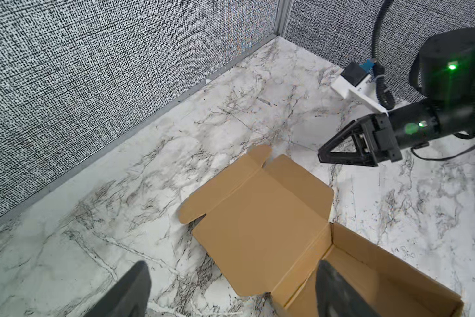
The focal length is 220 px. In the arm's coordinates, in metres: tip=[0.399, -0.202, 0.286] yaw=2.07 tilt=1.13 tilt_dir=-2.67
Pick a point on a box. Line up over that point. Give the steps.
Box: at (265, 231)
Going straight down, the gripper lands at: (216, 309)
Gap right in the picture ≈ 0.068 m
Gap up in the picture ≈ 0.085 m
Picture right, in the arm's axes = (cos(yaw), sin(yaw)) = (cos(2.07), sin(2.07)) = (-0.479, 0.878)
Picture up, in the arm's axes = (-sin(yaw), cos(yaw)) = (-0.878, -0.479)
Move = gap right × picture right + gap up × picture up = 0.068 × (-0.479, 0.878) + 0.085 × (-0.878, -0.479) = (-0.107, 0.019) m
Target = tip + move = (0.399, -0.202) + (-0.107, 0.019) = (0.292, -0.183) m
Length of the move = √((-0.107)² + 0.019²) = 0.109 m
Already lined up (within 0.02 m)? 0.109 ≥ 0.02, so no
